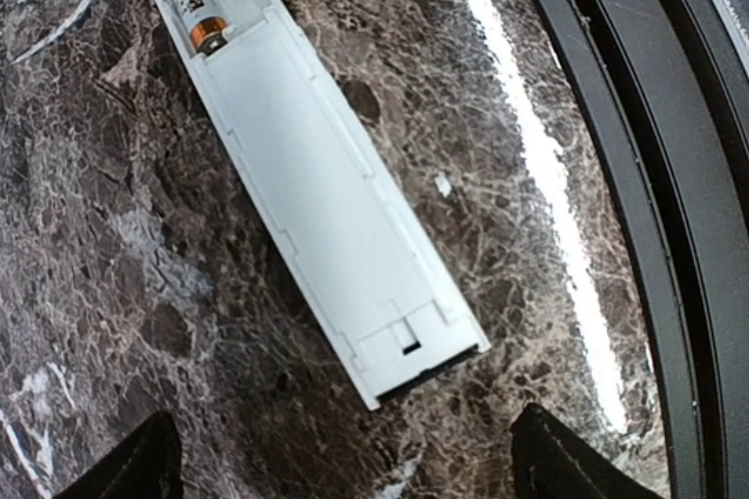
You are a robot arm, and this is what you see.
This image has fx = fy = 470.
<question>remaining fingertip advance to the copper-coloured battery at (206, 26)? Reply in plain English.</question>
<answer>Along where the gripper points, the separation between its tips and the copper-coloured battery at (206, 26) is 5.4cm.</answer>
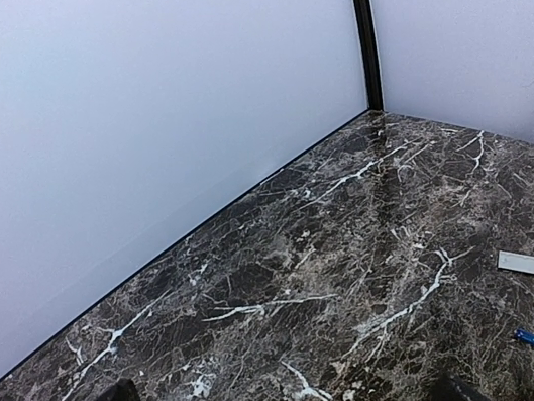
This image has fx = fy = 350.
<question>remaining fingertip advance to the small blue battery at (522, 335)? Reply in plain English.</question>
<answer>Along where the gripper points, the separation between its tips and the small blue battery at (522, 335) is 15.0cm.</answer>
